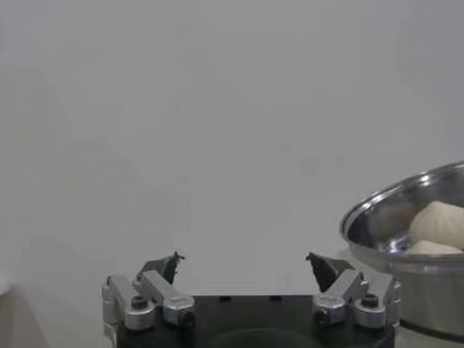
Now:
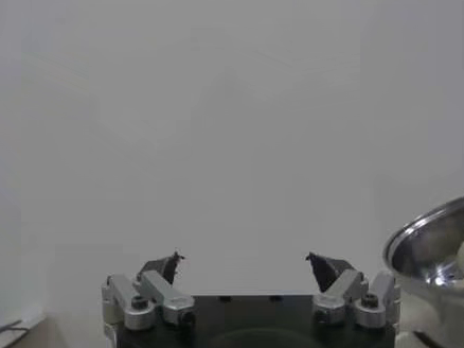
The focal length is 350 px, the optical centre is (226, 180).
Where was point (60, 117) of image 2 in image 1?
[24, 83]
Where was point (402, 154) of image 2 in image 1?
[367, 133]
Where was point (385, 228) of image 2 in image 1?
[348, 204]
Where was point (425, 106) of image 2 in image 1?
[391, 87]
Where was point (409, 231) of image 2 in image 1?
[366, 206]
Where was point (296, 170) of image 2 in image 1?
[265, 145]
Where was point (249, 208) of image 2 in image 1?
[218, 182]
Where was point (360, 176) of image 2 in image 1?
[327, 154]
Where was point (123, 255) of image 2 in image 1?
[90, 226]
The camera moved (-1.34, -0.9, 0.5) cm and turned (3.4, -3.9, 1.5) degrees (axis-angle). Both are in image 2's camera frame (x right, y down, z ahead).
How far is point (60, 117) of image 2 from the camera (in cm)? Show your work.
Same point in image 1: (24, 83)
Lens distortion: small
With the camera's turn undone = (24, 83) rotated by (-3.4, 3.9, -1.5) degrees = (55, 113)
Parallax in x = 55 - 60 = -5 px, too small to triangulate
Estimated depth: about 68.1 cm
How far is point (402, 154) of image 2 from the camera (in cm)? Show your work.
Same point in image 1: (367, 133)
Lens distortion: small
With the camera's turn undone = (367, 133) rotated by (-3.4, 3.9, -1.5) degrees = (393, 149)
Parallax in x = 393 - 402 = -9 px, too small to triangulate
Estimated depth: about 63.3 cm
